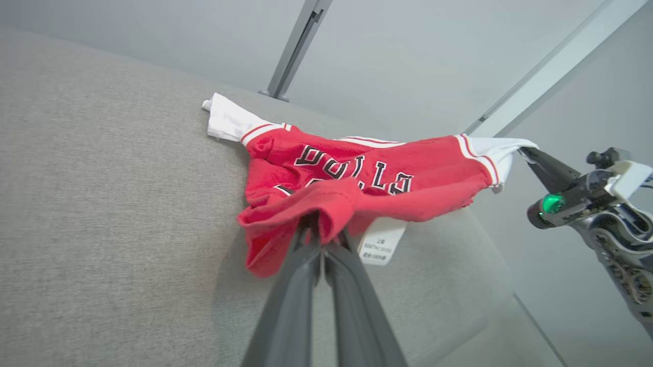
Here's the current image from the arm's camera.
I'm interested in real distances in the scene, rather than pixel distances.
how far away is point (234, 346) from point (417, 270)
Answer:
0.266 metres
Using depth, how far is point (189, 303) from point (451, 56)?
Answer:
0.891 metres
How much further from the lens than point (189, 303) is point (451, 56)?
Answer:
0.567 metres
